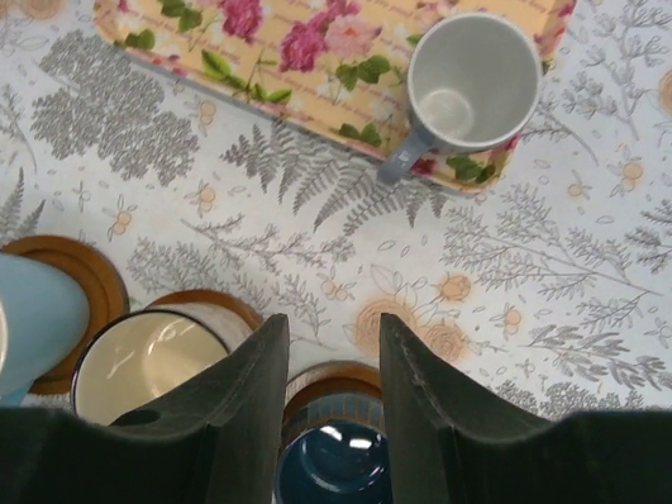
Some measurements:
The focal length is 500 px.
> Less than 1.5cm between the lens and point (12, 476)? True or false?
false
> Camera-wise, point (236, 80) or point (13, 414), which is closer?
point (13, 414)
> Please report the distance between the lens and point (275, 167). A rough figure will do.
35cm
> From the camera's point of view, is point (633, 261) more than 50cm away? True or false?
false
